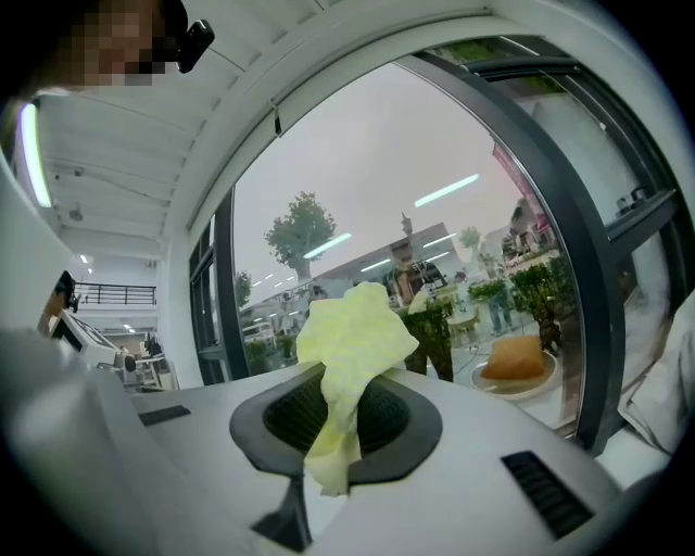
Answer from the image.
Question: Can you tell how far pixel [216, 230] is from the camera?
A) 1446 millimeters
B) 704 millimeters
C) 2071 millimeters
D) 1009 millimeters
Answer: D

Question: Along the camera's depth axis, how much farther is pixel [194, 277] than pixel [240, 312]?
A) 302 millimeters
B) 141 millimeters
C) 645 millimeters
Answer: A

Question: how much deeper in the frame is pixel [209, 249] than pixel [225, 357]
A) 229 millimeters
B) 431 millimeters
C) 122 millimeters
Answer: A

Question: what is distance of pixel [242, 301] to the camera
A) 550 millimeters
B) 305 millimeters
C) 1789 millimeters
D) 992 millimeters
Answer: D

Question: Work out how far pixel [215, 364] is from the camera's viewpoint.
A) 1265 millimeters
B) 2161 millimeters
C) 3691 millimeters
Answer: A

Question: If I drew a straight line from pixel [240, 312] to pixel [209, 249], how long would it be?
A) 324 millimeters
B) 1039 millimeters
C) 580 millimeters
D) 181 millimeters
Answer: C

